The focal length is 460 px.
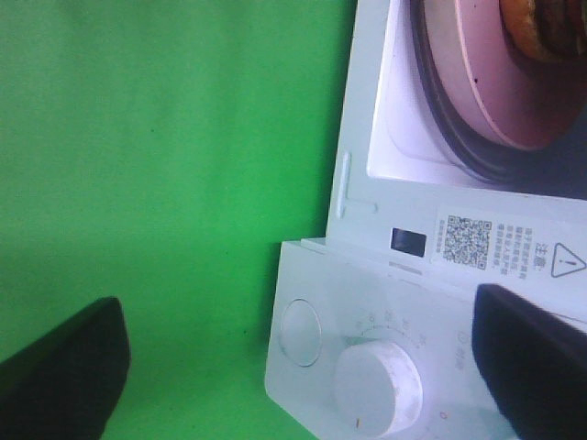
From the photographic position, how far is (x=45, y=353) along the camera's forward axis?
0.086m

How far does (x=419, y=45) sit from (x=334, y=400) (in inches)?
7.70

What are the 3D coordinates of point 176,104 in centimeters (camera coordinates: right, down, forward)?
(-6.0, -5.1, 23.5)

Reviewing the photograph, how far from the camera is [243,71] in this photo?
25.6 cm

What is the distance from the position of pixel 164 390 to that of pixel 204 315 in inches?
1.79

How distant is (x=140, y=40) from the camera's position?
219 millimetres

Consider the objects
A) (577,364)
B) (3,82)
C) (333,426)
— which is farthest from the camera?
(333,426)

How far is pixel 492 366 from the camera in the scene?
0.352ft

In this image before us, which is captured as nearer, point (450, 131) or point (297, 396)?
point (297, 396)

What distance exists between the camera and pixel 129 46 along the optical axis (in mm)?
216

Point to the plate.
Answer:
(476, 79)

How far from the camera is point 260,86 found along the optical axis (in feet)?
0.867

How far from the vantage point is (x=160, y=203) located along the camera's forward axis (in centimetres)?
23.9

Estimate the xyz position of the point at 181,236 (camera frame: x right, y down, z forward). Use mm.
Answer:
(-61, 17, 249)

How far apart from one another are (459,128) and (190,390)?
226 millimetres

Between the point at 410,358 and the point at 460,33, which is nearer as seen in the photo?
the point at 410,358

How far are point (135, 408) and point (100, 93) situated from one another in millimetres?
165

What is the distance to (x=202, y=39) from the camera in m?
0.238
